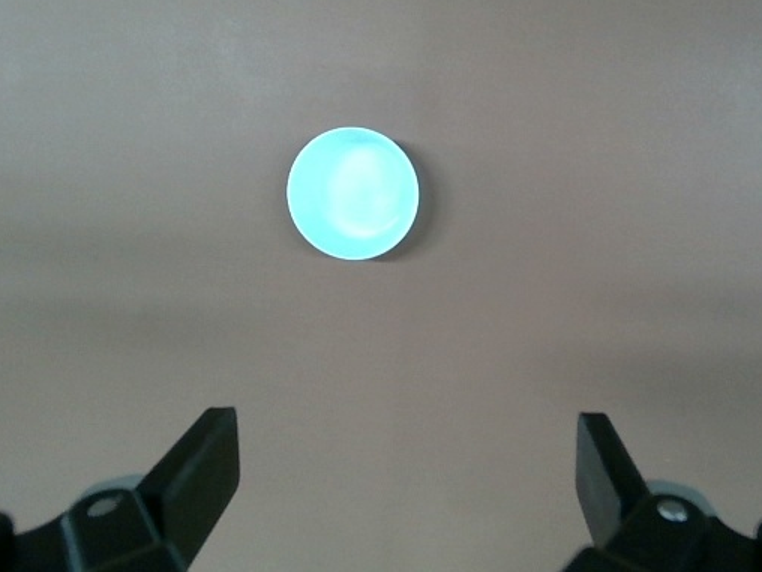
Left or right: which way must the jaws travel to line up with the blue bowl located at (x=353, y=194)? Easy: left.
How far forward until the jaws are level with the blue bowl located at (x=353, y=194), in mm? 406 millimeters from the fingertips.
